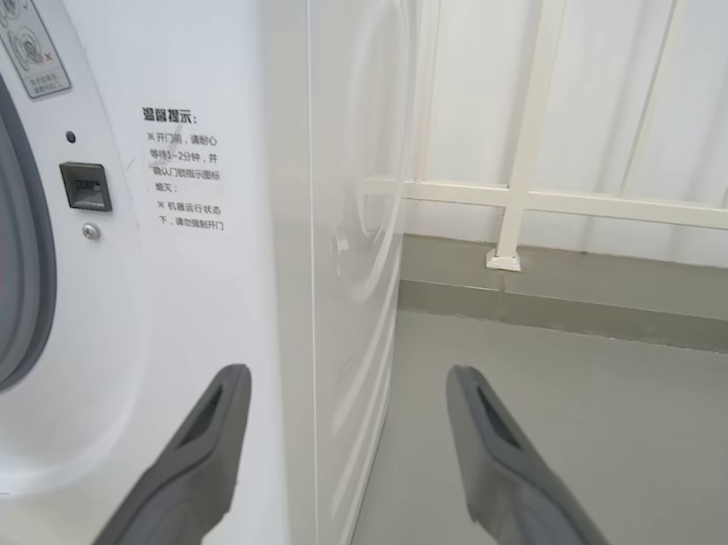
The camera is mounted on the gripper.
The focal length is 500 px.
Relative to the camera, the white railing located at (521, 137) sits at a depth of 939 mm.
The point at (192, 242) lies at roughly 196 mm from the camera.
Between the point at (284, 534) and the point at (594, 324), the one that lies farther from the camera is the point at (594, 324).
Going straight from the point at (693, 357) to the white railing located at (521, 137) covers 505 mm.
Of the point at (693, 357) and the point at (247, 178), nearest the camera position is the point at (247, 178).
